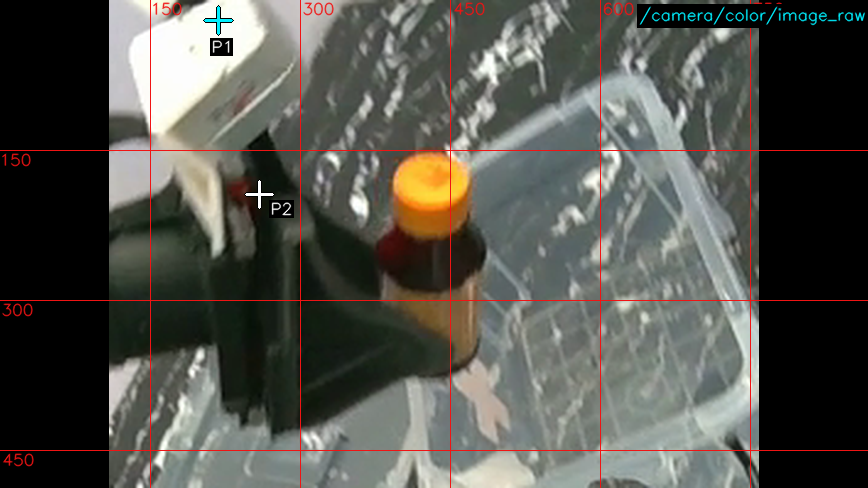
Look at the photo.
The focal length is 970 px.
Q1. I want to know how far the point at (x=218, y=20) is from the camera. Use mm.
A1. 295

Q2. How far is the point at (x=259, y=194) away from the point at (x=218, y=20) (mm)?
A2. 62

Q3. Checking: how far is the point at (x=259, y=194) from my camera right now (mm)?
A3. 333

